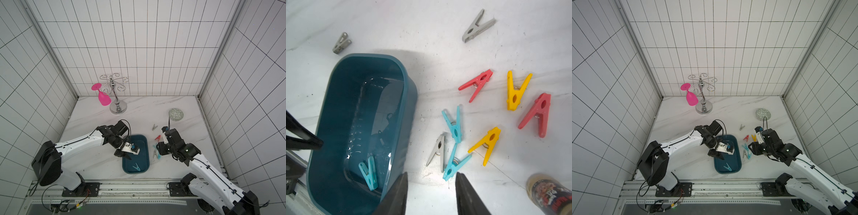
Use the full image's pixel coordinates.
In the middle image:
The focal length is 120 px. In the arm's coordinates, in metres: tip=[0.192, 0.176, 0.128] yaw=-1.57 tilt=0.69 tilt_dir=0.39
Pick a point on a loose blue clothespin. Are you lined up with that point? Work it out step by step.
Loose blue clothespin: at (452, 168)
Where the gripper would land, going straight down: (453, 156)
Error right in the image ≈ -0.002 m
Error up in the image ≈ -0.017 m
Image right, in the arm's axes = (cos(yaw), sin(yaw)) = (cos(-1.57), sin(-1.57)) = (0.001, -1.000)
Image up, in the arm's axes = (-sin(yaw), cos(yaw)) = (1.000, 0.001)
Move = error right × image right + error up × image up = -0.002 × (0.001, -1.000) + (-0.017) × (1.000, 0.001) = (-0.017, 0.002) m
Target = tip + move = (0.192, 0.176) + (-0.017, 0.002) = (0.175, 0.178) m
Distance to move = √((-0.017)² + 0.002²) = 0.017 m
Lined up (within 0.02 m)? 0.017 < 0.02, so yes
